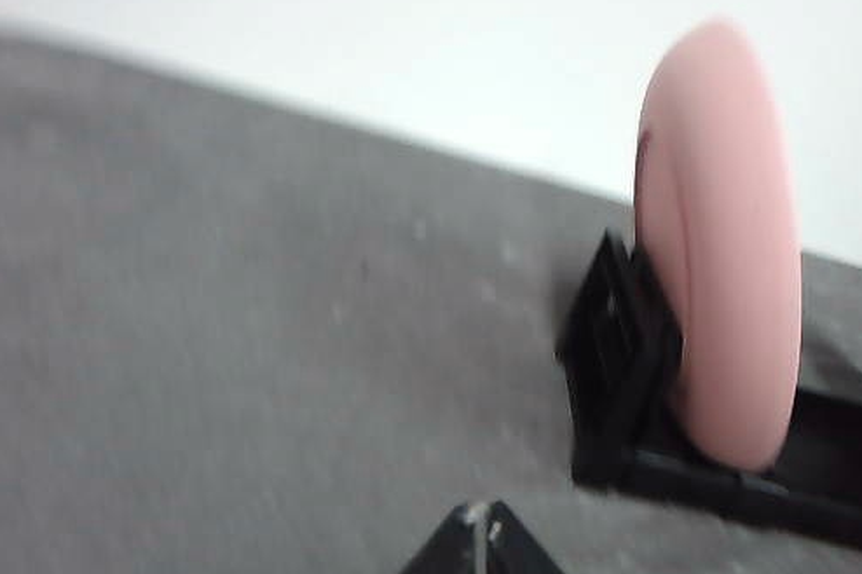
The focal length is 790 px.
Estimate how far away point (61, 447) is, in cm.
27.7
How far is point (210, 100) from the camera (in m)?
0.606
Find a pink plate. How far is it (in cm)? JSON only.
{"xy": [723, 241], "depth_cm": 27.6}
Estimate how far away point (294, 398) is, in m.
0.339
